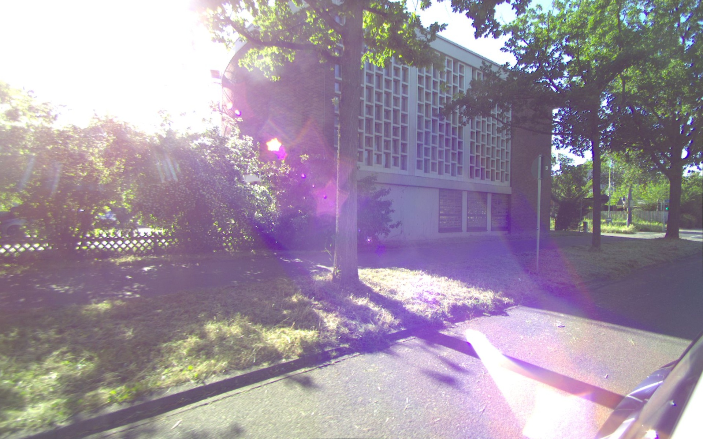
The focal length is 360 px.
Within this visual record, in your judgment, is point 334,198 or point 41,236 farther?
point 334,198

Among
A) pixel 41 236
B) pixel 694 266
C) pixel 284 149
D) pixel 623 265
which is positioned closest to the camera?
pixel 41 236

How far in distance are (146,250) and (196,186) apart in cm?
271

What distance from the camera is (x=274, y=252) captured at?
1134 cm

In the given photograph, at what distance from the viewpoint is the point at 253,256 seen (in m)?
10.8

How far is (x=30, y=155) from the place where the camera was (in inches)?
342

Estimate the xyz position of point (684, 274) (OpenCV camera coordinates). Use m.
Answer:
(9.12, 1.53, 9.83)

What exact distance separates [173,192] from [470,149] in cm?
1641

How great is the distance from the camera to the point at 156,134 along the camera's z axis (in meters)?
10.2

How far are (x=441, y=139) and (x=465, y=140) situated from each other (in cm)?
193

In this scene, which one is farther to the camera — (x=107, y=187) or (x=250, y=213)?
(x=250, y=213)

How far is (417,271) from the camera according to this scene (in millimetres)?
8113

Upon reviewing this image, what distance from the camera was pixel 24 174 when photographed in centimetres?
831

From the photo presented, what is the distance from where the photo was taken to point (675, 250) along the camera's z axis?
1432 cm

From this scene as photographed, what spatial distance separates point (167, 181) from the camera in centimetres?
973

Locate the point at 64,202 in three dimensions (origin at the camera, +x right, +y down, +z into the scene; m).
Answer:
(-6.90, -0.30, 8.89)

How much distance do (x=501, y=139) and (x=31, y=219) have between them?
76.2 ft

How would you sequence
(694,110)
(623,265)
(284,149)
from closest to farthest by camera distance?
(623,265) → (284,149) → (694,110)

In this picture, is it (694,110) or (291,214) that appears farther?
(694,110)

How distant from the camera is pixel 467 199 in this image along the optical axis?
20978mm

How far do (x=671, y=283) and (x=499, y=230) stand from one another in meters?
14.7

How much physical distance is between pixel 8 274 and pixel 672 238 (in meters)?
27.8

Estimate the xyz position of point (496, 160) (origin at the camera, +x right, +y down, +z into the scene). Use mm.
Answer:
(9379, -3293, 22796)
